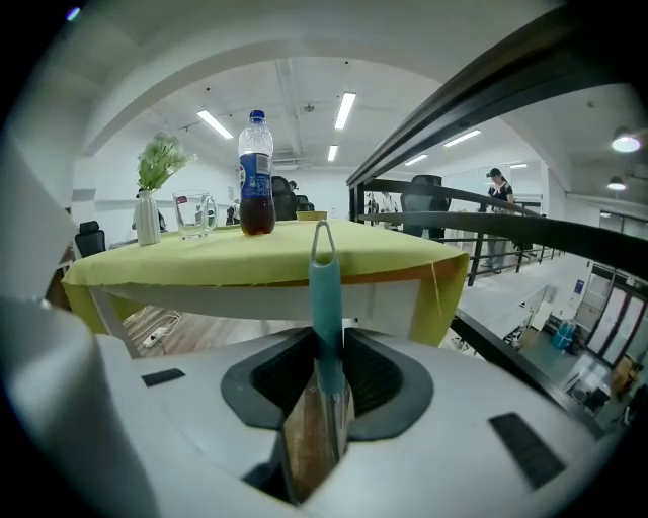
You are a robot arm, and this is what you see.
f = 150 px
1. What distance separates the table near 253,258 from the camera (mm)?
about 108 mm
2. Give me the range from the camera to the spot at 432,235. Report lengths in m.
about 1.380 m
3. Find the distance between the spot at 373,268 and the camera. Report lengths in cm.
about 10.5 cm
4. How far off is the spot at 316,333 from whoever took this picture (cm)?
about 10.2 cm
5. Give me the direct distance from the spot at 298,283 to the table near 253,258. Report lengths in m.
about 0.039 m
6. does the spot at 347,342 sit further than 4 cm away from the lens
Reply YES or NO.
YES
